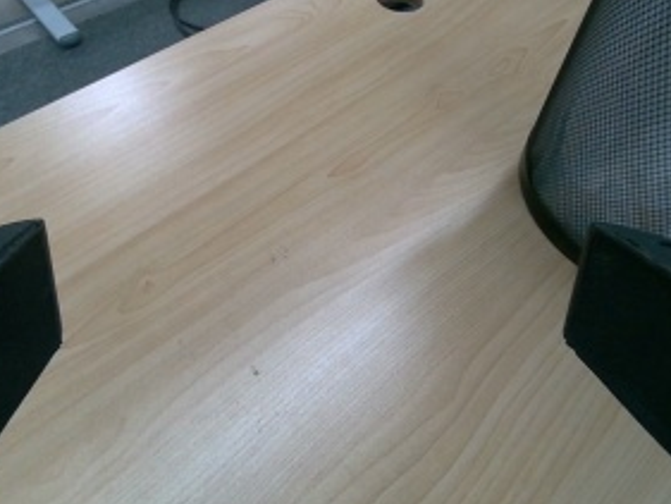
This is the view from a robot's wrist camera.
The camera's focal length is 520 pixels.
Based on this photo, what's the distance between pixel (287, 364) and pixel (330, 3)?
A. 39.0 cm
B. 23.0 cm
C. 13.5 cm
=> A
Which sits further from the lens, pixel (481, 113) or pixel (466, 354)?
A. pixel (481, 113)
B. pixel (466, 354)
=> A
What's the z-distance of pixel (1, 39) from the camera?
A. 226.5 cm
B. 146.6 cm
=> B
